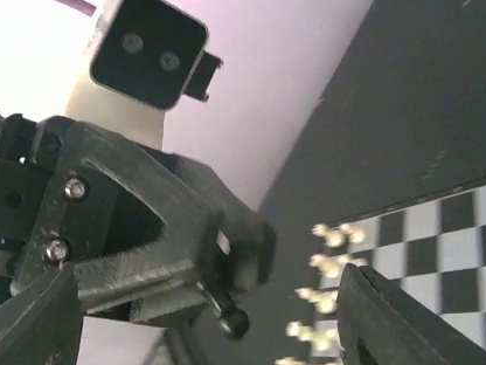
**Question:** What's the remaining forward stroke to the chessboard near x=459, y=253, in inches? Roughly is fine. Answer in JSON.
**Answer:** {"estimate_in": 8}

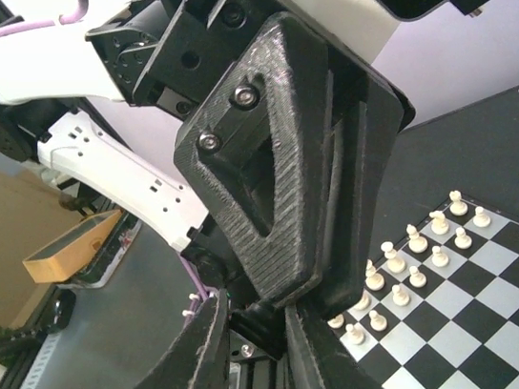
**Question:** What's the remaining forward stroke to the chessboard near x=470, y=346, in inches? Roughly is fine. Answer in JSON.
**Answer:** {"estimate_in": 6}

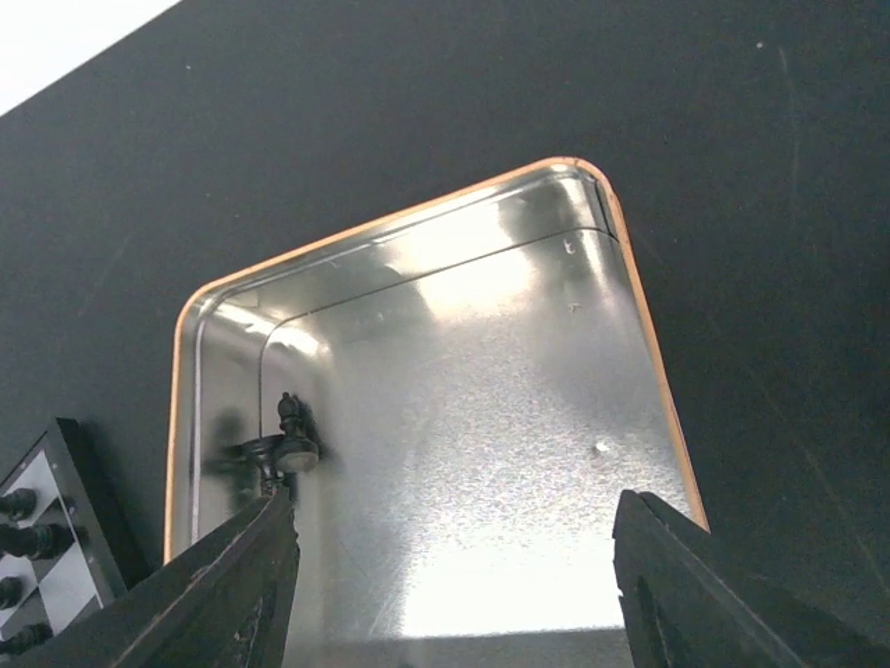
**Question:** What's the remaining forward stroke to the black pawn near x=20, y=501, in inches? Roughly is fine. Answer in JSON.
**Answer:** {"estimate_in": 6}

